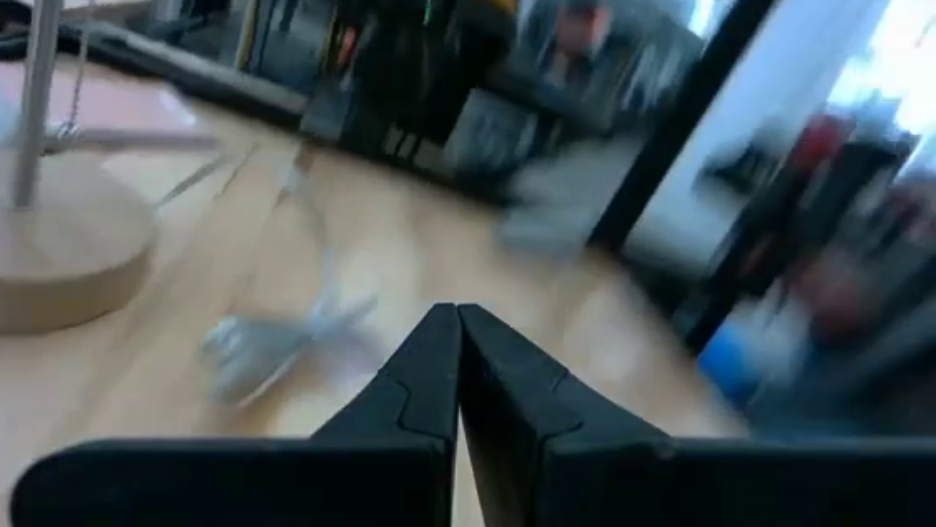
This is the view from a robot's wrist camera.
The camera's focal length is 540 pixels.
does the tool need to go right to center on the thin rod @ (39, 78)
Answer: no
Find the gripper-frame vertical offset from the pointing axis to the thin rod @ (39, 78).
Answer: up: 3.7 centimetres
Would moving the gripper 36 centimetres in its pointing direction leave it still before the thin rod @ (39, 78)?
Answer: no
